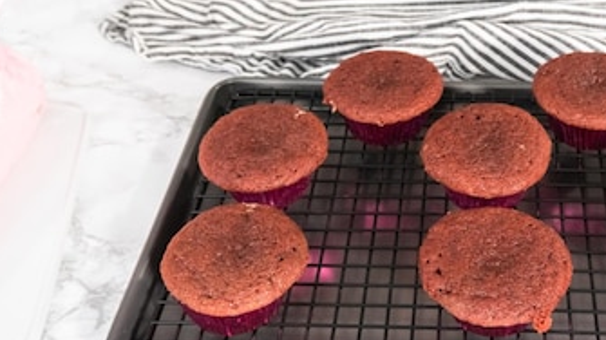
What's the straight distance from the unfrosted cupcake at (496,270) over to the striped kitchen towel at (514,26)? (Unit: centimeters)
About 21.2 centimetres
The spot at pixel (176,111) to the dark baking sheet pan at (418,339), how far? (Unit: centimeters)
About 23.2 centimetres
depth check: the unfrosted cupcake at (496,270) vs the striped kitchen towel, which is farther
The striped kitchen towel
depth of the dark baking sheet pan
(Unit: centimeters)
About 66.8 centimetres
camera to the spot at pixel (438,154) distance pls
(Unit: centimeters)
About 72.7 centimetres
Guess how far the spot at pixel (281,129) is from the lens. (Unit: centimeters)
About 73.7 centimetres
